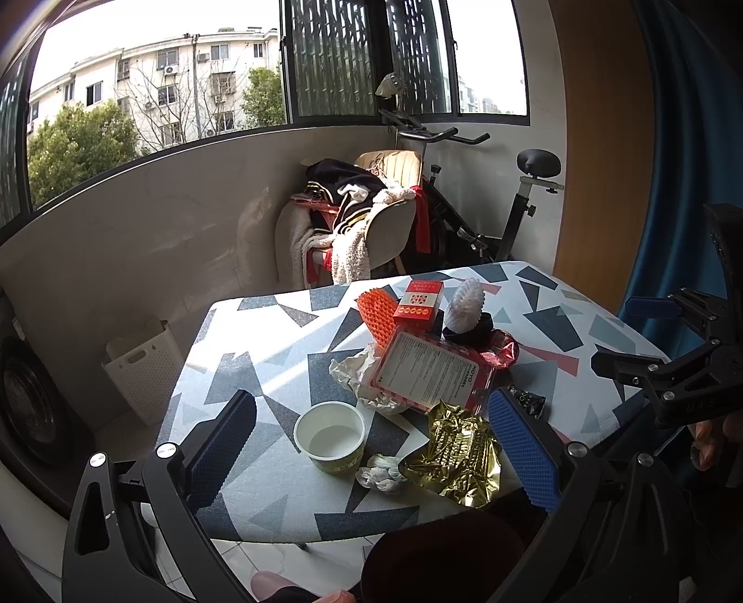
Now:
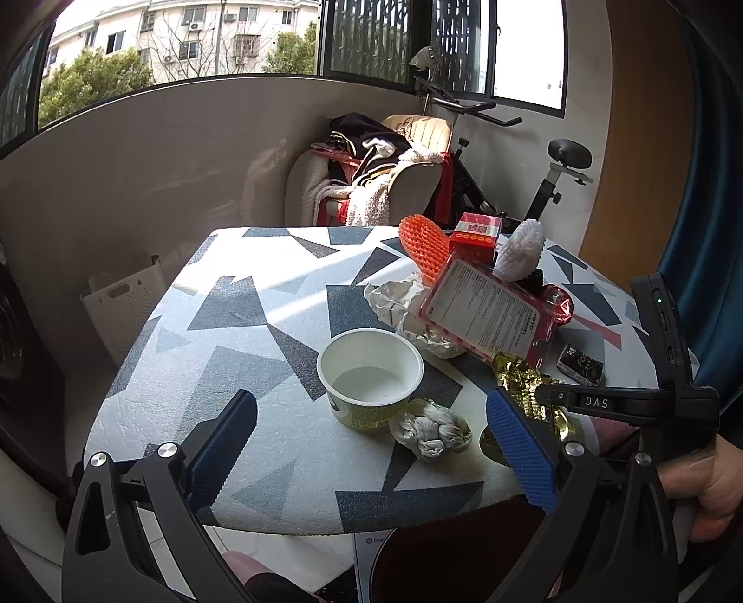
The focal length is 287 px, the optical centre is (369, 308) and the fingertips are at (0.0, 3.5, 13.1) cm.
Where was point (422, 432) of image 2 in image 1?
[376, 476]
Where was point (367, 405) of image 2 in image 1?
[327, 459]
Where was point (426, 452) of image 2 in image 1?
[380, 488]
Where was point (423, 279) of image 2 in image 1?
[375, 351]
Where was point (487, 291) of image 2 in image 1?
[428, 355]
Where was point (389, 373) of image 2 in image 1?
[351, 429]
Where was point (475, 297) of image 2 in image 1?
[417, 362]
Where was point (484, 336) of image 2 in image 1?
[426, 393]
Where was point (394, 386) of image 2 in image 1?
[351, 441]
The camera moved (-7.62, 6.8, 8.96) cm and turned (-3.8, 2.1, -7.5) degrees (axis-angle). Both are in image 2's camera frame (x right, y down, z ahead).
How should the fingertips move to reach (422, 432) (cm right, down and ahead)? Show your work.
Same point in image 1: (376, 476)
Lens distortion: too large to triangulate
Depth by eye ≈ 19.9 cm
Right of the camera ≈ 4.0 cm
Down from the camera ≈ 9.3 cm
From the fingertips = (right, down, depth) - fingertips = (4.0, 9.3, 19.9) - (0.0, 3.5, 13.1) = (4.0, 5.8, 6.8) cm
Would the fingertips close on that exact spot? no
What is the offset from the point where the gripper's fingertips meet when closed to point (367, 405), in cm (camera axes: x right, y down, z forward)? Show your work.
Same point in image 1: (327, 459)
Lens distortion: too large to triangulate
Depth by eye ≈ 19.8 cm
Right of the camera ≈ -0.2 cm
Down from the camera ≈ 7.0 cm
From the fingertips = (right, down, depth) - fingertips = (-0.2, 7.0, 19.8) - (0.0, 3.5, 13.1) = (-0.2, 3.5, 6.7) cm
Would the fingertips close on that exact spot? no
